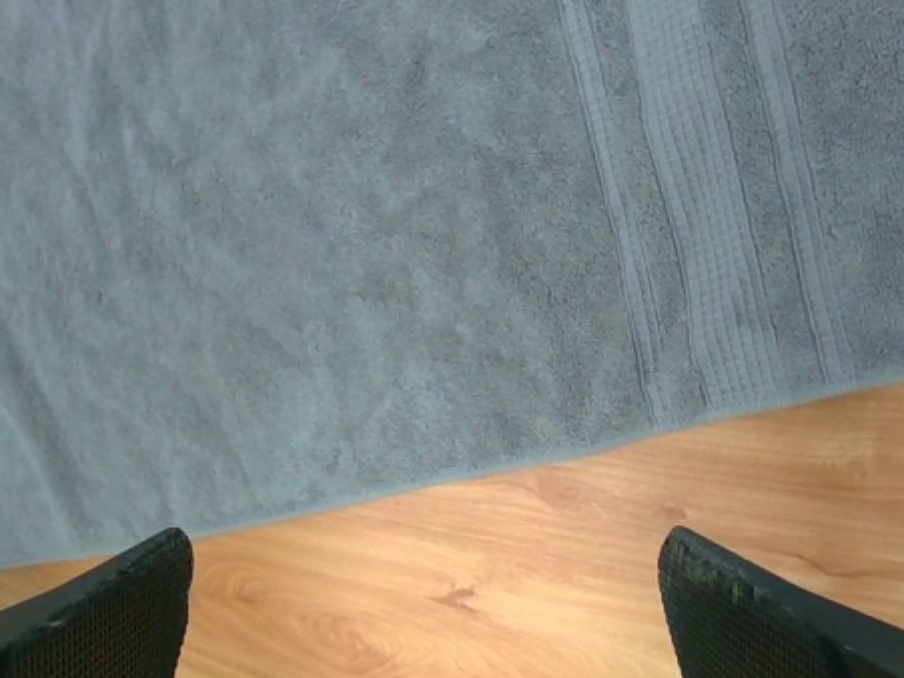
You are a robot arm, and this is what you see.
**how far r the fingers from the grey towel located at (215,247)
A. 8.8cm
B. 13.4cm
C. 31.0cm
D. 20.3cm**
C

